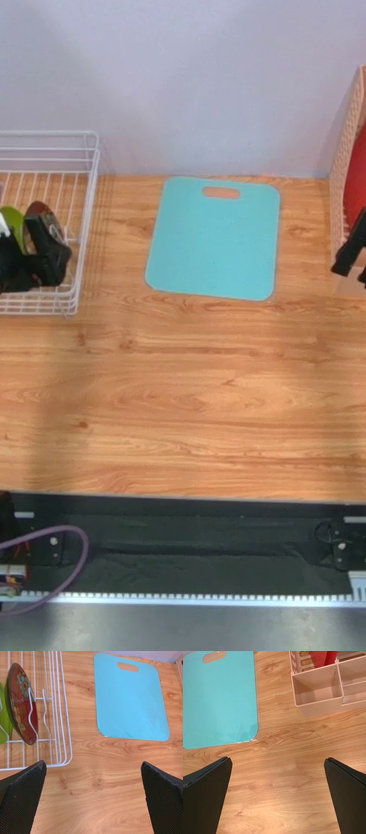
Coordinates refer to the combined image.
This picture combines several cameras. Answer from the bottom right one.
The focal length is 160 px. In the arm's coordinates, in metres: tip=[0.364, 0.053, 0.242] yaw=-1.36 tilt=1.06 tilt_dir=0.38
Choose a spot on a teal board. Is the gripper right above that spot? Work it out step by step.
Teal board: pixel (218, 700)
Spot straight below the gripper: (307, 764)
Gap right in the image ≈ -0.243 m
Gap up in the image ≈ 0.181 m
Image right, in the arm's axes = (cos(yaw), sin(yaw)) = (cos(-1.36), sin(-1.36)) = (0.209, -0.978)
Image up, in the arm's axes = (-sin(yaw), cos(yaw)) = (0.978, 0.209)
Move = gap right · image right + gap up · image up = -0.243 · (0.209, -0.978) + 0.181 · (0.978, 0.209) = (0.126, 0.275) m
Goal = tip + move = (0.364, 0.053) + (0.126, 0.275) = (0.490, 0.328) m
Length of the move = √(0.126² + 0.275²) = 0.302 m
Lined up (within 0.02 m)? 0.302 ≥ 0.02, so no
